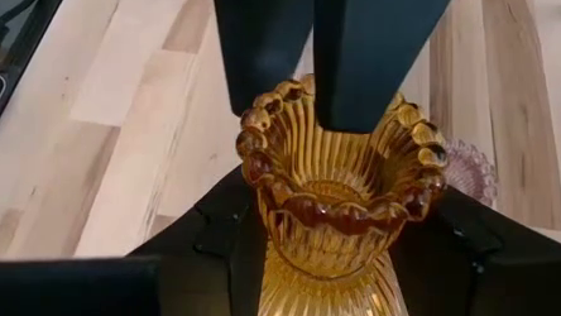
How far apart are the jaw tips and the amber candle stick holder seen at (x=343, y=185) (m)? Digits only.

0.01

